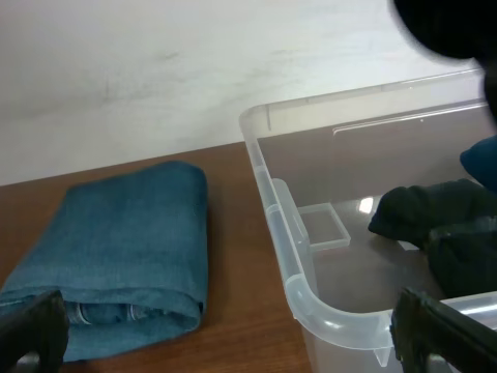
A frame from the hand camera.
### For someone being photographed and looking back at this camera, is the blue garment at pixel (118, 254) on their left or right?
right

### Pulling the blue garment at pixel (118, 254) to centre it in the picture: is the leading edge its right or left side?
right

### If the black cloth at pixel (491, 252) were shoved to the left across the picture, would it head toward the edge or the middle?
the middle

